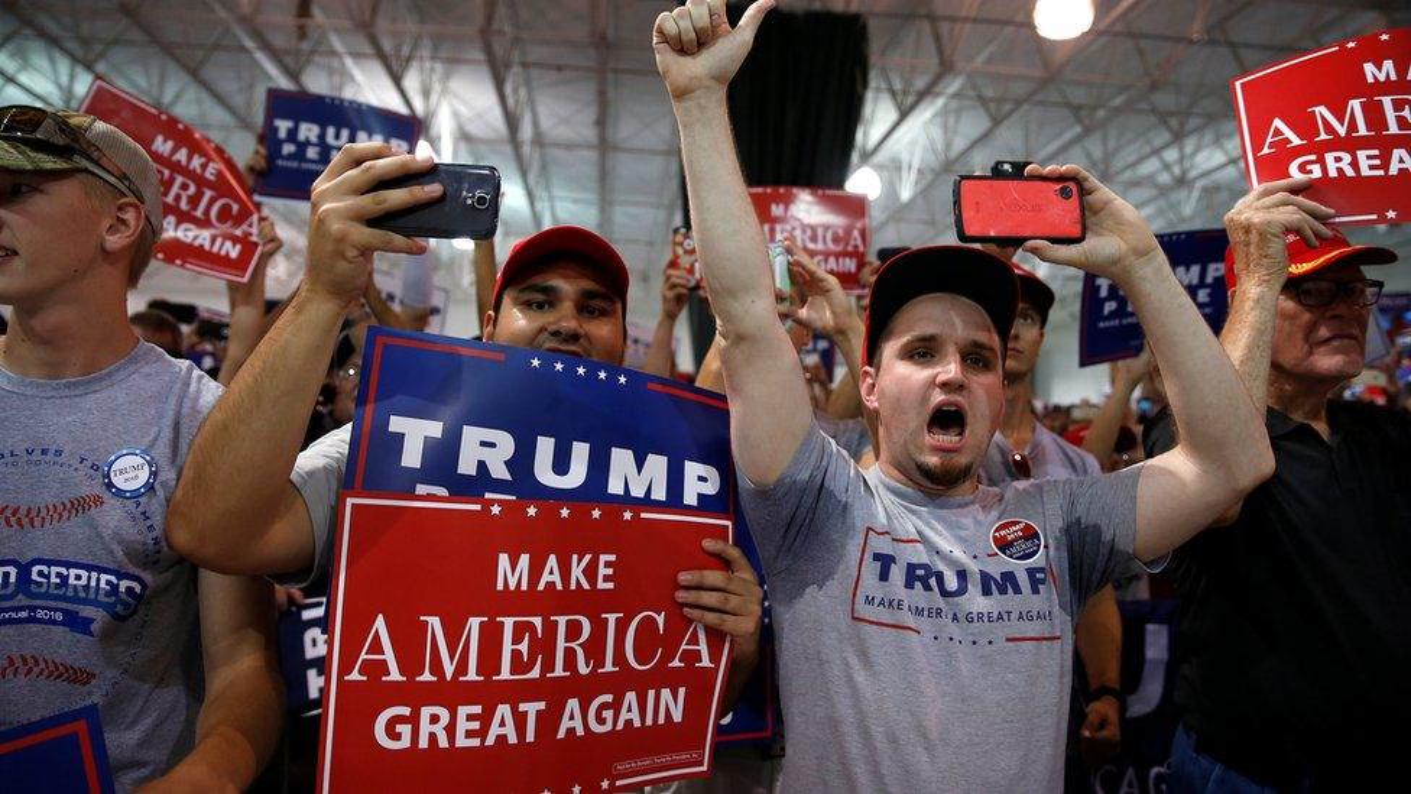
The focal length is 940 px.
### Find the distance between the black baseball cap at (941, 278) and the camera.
It's about 1.141 meters away.

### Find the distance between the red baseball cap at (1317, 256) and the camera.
It's about 1.291 meters away.

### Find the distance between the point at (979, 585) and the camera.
It's about 1.026 meters away.

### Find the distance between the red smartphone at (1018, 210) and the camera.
It's about 1.020 meters away.

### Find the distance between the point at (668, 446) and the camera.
It's about 1.056 meters away.

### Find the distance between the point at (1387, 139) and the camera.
It's about 1.352 meters away.

